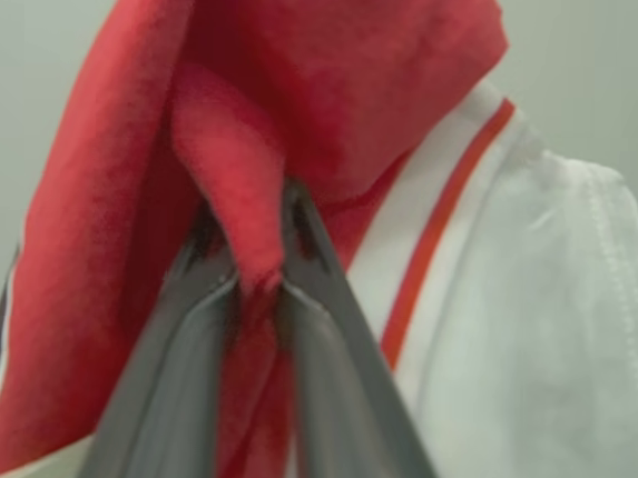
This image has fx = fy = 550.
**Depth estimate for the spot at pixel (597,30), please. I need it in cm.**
58.1 cm

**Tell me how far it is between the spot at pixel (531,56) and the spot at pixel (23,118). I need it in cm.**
50.2 cm

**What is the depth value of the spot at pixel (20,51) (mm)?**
442 mm

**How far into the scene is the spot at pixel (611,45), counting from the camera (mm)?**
588 mm

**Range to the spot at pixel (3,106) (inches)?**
17.5 in

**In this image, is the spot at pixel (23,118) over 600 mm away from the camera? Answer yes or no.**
no

